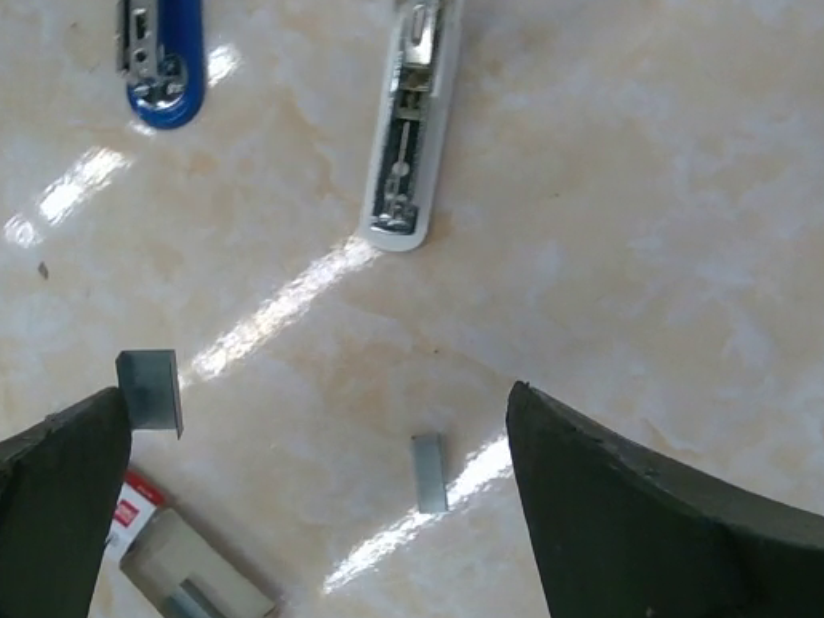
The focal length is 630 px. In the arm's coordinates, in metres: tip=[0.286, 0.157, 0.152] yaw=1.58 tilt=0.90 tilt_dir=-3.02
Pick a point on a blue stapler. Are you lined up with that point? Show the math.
Blue stapler: at (160, 36)
Going straight down, the gripper lands at: (365, 367)
Offset right in the image ≈ -0.090 m
Offset up in the image ≈ 0.145 m
Image right, in the arm's axes = (cos(yaw), sin(yaw)) = (cos(1.58), sin(1.58)) = (-0.009, 1.000)
Image up, in the arm's axes = (-sin(yaw), cos(yaw)) = (-1.000, -0.009)
Move = offset right · image right + offset up · image up = -0.090 · (-0.009, 1.000) + 0.145 · (-1.000, -0.009) = (-0.144, -0.091) m
Goal = tip + move = (0.286, 0.157) + (-0.144, -0.091) = (0.142, 0.066) m
Distance to move = √((-0.144)² + (-0.091)²) = 0.170 m
Lined up (within 0.02 m)? 0.170 ≥ 0.02, so no
